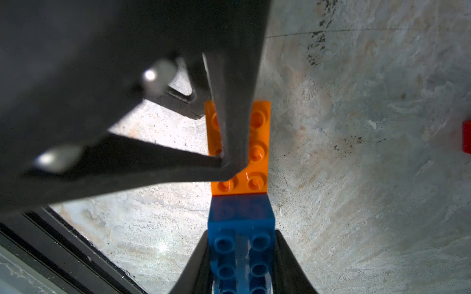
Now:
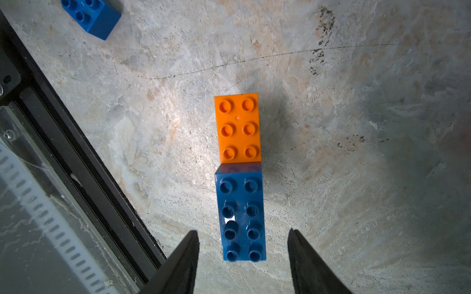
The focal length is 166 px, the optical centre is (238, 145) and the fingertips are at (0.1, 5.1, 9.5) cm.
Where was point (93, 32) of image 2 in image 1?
out of view
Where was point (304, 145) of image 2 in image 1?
[298, 150]
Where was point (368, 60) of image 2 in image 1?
[373, 48]
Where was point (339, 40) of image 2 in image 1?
[344, 21]
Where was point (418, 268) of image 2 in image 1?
[398, 256]
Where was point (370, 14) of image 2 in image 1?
out of view
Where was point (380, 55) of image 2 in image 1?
[387, 42]
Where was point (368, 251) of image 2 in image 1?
[356, 248]
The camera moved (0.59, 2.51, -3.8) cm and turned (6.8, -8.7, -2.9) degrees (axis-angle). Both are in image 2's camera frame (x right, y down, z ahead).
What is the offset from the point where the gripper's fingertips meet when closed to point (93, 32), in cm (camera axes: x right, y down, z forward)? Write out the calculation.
Match in image 1: out of view, so can't triangulate
Depth ≈ 16.1 cm
Right of the camera ≈ -14.1 cm
Down from the camera ≈ -10.3 cm
From the fingertips = (right, down, depth) − fingertips = (-14.1, -10.3, 16.1) − (0.1, 5.1, 9.5) = (-14.2, -15.4, 6.6) cm
Between the fingers? no
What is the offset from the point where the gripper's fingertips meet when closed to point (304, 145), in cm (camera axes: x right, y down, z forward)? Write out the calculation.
Match in image 1: (298, 150)
Lens distortion: small
Corrected for the turn = (298, 150) rotated by (-6.8, 8.7, 2.9) degrees = (328, 175)
Parallax in y = 175 − 145 = 30 px
Pixels from centre = 175 − 145 = 30 px
Depth = (focal length × move down − pixels from centre × move ahead) ÷ parallax = (166 × 2.51 − 30 × (-3.8)) ÷ 30 = (416.66 − (-114)) ÷ 30 = 530.66 ÷ 30 = 17.7 cm
Right of the camera = (x − centre x) × depth ÷ focal length = (304 − 238) × 17.7 ÷ 166 = 7.0 cm
Down from the camera = (y − centre y) × depth ÷ focal length = (145 − 145) × 17.7 ÷ 166 = 0.0 cm
From the fingertips = (right, down, depth) − fingertips = (7.0, 0.0, 17.7) − (0.1, 5.1, 9.5) = (6.9, -5.1, 8.2) cm
Between the fingers? no
